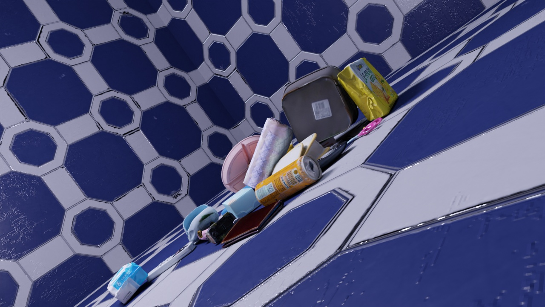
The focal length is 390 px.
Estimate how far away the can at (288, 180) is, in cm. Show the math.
Edge pixels: (257, 200), (318, 163)
Real span parallel to the image plane ≈ 14.8 cm
Span in the image = √((318 − 257)² + (200 − 163)²) = 71 px
Depth = focal length × real span ÷ span in the image = 390 × 14.8 ÷ 71 = 81.3 cm
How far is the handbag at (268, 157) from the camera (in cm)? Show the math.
Edge pixels: (279, 121), (253, 188)
Real span parallel to the image plane ≈ 19.7 cm
Span in the image = √((279 − 253)² + (188 − 121)²) = 72 px
Depth = focal length × real span ÷ span in the image = 390 × 19.7 ÷ 72 = 106.7 cm
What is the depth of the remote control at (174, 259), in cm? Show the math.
Edge pixels: (146, 278), (194, 244)
Real span parallel to the image plane ≈ 16.0 cm
Span in the image = √((194 − 146)² + (278 − 244)²) = 59 px
Depth = focal length × real span ÷ span in the image = 390 × 16.0 ÷ 59 = 105.8 cm
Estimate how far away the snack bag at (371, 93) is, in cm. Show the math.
Edge pixels: (348, 64), (388, 114)
Real span parallel to the image plane ≈ 17.2 cm
Span in the image = √((388 − 348)² + (114 − 64)²) = 64 px
Depth = focal length × real span ÷ span in the image = 390 × 17.2 ÷ 64 = 104.8 cm
